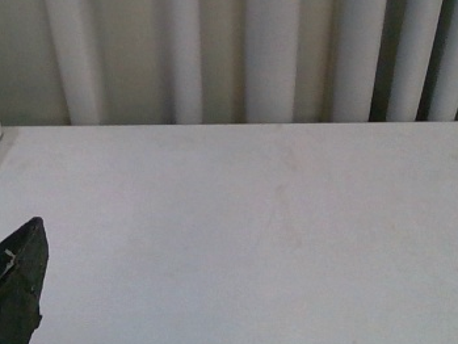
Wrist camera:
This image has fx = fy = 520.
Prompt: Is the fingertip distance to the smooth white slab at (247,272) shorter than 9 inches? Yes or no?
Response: no

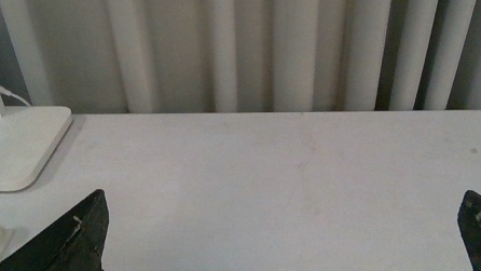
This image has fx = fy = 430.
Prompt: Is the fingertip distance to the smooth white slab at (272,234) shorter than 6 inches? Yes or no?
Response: no

